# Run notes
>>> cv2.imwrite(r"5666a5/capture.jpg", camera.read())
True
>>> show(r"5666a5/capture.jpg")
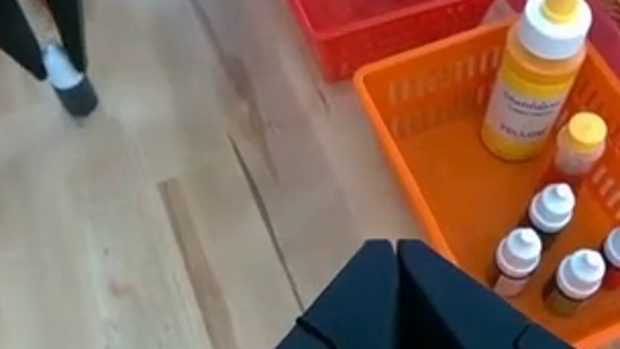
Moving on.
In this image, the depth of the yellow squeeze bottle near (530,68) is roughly 277 millimetres.
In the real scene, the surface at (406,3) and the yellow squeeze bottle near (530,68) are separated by 139 millimetres, point to point.
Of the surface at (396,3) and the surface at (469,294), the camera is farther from the surface at (396,3).
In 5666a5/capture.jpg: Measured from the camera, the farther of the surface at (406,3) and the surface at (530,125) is the surface at (406,3).
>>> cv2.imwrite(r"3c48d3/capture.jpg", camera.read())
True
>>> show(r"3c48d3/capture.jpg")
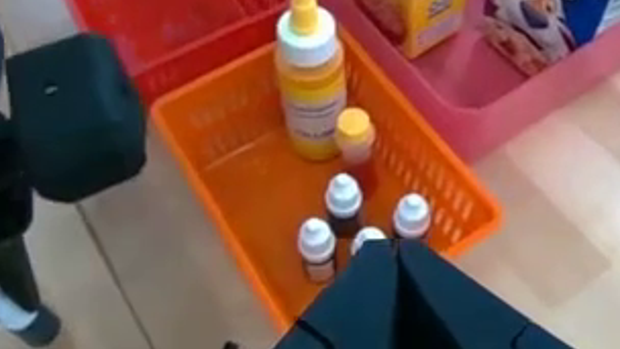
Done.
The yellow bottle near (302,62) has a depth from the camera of 310 millimetres.
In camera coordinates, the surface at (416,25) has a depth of 388 millimetres.
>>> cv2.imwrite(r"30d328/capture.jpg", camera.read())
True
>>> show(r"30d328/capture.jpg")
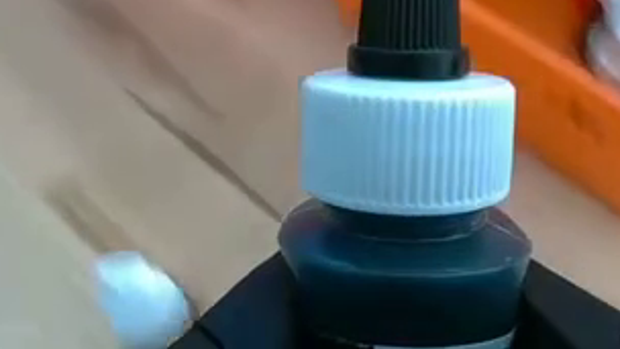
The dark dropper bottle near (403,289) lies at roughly 74 millimetres from the camera.
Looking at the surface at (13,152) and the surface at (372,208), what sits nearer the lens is the surface at (372,208).
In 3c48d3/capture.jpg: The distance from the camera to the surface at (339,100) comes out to 340 millimetres.
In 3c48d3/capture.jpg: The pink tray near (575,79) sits 357 millimetres from the camera.
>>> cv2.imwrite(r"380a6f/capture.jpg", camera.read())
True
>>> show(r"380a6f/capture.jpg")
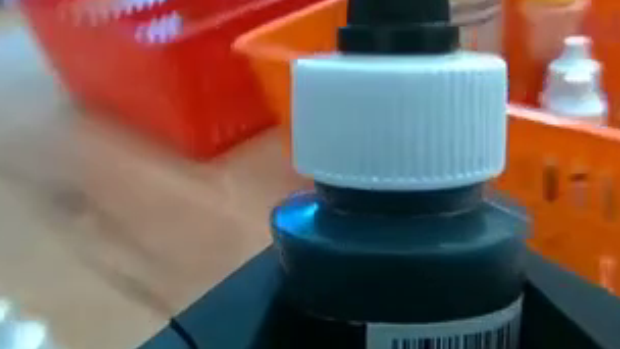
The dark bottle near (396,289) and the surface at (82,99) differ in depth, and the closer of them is the dark bottle near (396,289).
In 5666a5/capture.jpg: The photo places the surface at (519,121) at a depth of 309 millimetres.
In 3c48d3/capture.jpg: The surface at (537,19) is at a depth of 362 millimetres.
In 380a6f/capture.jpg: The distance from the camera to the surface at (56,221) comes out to 249 millimetres.
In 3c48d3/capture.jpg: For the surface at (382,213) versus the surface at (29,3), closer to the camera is the surface at (382,213).
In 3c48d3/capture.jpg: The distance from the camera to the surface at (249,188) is 378 millimetres.
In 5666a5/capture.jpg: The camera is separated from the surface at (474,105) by 350 millimetres.
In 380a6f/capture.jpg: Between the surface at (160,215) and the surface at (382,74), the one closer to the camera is the surface at (382,74).
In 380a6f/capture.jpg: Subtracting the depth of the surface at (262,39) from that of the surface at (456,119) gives -145 millimetres.
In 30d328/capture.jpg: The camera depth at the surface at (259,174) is 215 millimetres.
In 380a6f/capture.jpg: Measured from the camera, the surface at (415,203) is 78 millimetres away.
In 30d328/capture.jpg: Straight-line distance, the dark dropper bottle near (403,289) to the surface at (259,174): 144 millimetres.
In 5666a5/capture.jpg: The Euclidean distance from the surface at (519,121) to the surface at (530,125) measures 6 millimetres.
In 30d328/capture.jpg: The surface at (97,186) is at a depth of 218 millimetres.
